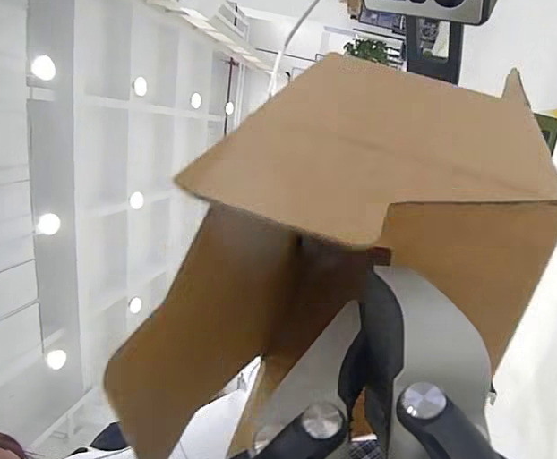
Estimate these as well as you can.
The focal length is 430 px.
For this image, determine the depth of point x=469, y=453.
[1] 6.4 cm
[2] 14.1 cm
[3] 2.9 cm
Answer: 1
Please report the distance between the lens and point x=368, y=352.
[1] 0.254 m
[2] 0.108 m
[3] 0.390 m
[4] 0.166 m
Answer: 2
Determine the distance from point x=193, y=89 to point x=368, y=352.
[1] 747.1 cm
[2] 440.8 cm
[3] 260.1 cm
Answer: 1
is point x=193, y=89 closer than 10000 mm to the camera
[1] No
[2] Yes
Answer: 2
